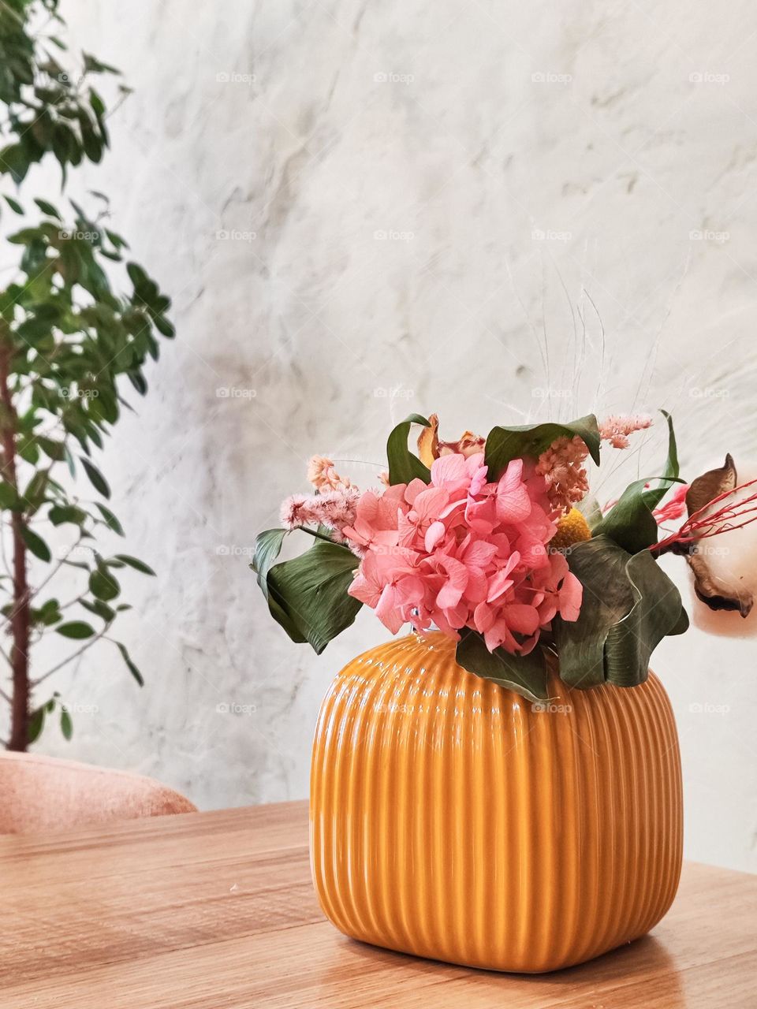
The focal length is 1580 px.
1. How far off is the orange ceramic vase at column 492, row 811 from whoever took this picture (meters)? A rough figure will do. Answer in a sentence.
From where the picture was taken, the orange ceramic vase at column 492, row 811 is about 0.70 m away.
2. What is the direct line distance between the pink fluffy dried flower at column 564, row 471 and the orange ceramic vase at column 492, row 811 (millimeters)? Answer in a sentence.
The distance from the pink fluffy dried flower at column 564, row 471 to the orange ceramic vase at column 492, row 811 is 153 mm.
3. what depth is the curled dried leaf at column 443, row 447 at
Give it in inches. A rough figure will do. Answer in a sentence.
The estimated depth of the curled dried leaf at column 443, row 447 from the camera is 29 in.
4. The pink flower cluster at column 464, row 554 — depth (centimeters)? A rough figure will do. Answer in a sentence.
Seen from the camera, the pink flower cluster at column 464, row 554 lies at a depth of 68 cm.
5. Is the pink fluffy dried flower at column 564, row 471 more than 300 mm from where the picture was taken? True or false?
True.
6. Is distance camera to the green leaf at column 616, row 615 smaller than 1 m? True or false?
True.
